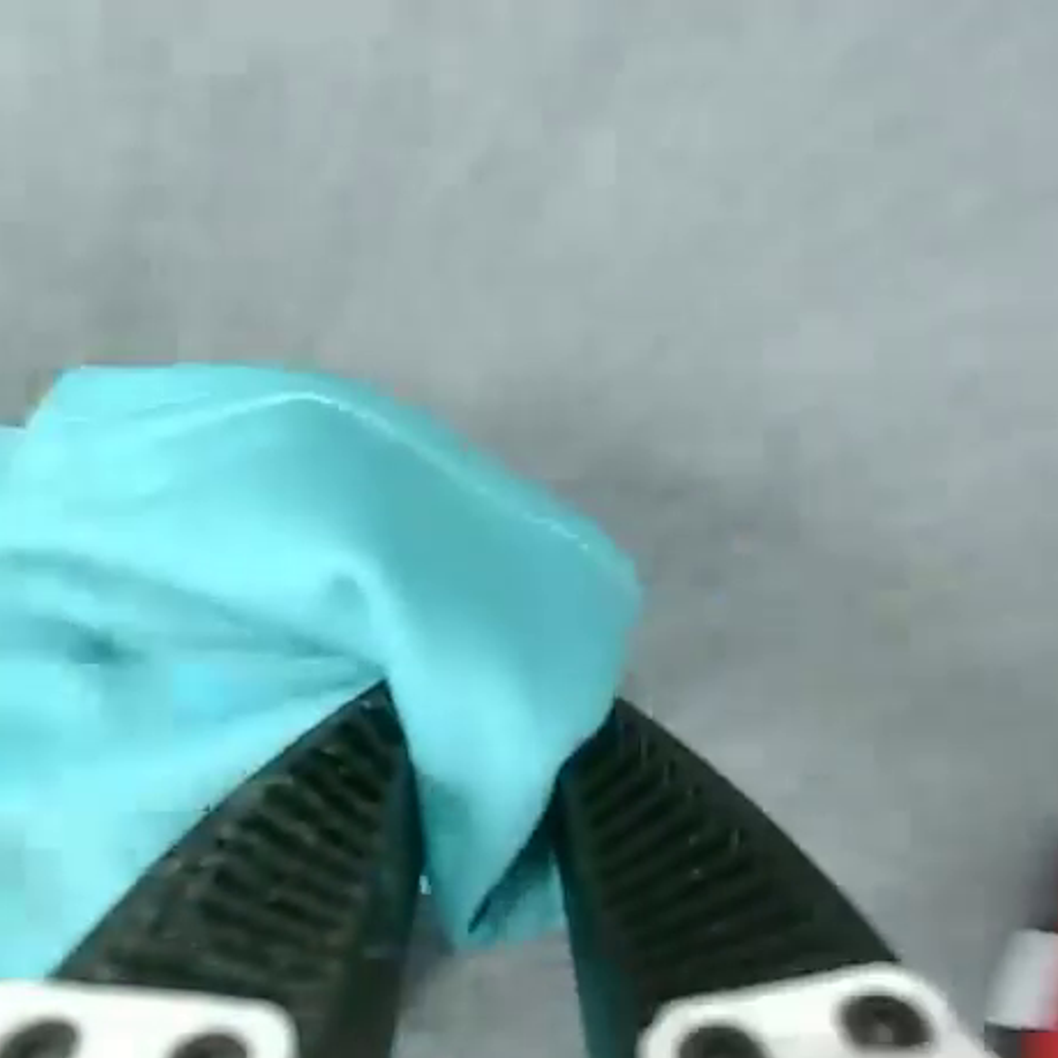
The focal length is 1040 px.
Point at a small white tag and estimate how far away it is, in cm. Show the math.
Location: (1031, 985)
Edge pixels: (1018, 1029), (1046, 931)
Size in pixels = √((1046 - 1018)² + (1029 - 931)²) = 102 px
Actual size ≈ 2.3 cm
Distance from the camera = focal length · actual size / size in pixels = 1040 · 2.3 / 102 = 23.5 cm
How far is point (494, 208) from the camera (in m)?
0.245
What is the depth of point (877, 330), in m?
0.251
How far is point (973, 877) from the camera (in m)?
0.246
